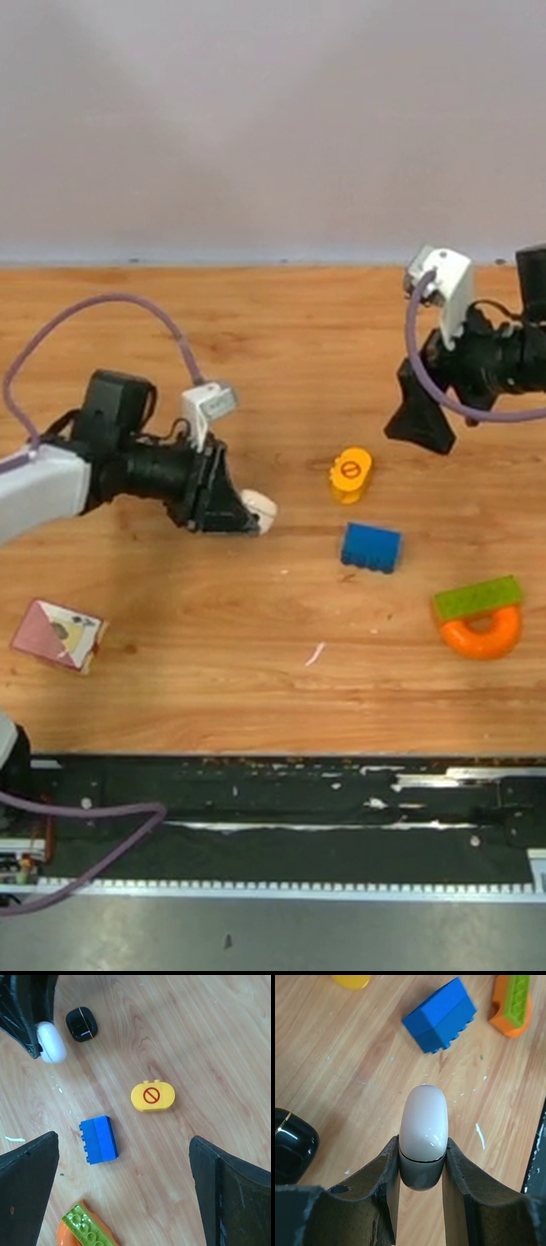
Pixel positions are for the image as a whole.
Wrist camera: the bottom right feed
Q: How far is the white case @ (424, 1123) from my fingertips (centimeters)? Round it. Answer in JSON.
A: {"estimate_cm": 4}
